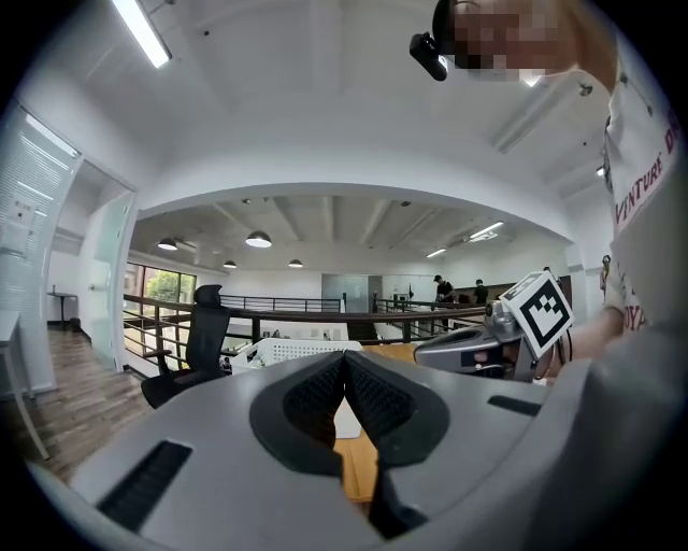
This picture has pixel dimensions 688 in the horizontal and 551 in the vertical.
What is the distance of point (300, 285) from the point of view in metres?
6.490

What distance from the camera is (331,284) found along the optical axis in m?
6.563

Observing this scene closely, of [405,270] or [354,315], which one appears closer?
[354,315]

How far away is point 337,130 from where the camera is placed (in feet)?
4.806

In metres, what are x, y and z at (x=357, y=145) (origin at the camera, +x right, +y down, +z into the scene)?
(0.165, -1.341, 1.439)

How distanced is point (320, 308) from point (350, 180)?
579.9 cm

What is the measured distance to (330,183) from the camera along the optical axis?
1.346 meters

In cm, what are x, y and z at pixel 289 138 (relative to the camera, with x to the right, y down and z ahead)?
(-57.0, -149.0, 143.4)

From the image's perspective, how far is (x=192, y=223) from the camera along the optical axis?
4228mm

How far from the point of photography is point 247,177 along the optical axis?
52.42 inches

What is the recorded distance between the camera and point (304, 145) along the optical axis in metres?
1.416

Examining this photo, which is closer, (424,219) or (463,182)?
(463,182)

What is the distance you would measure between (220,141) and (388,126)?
6.925 feet

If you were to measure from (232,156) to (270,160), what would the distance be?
1.751ft

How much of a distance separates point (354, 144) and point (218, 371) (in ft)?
7.574

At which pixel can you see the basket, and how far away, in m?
[282, 350], 0.536 m

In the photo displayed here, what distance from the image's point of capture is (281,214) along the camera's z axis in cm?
451.5
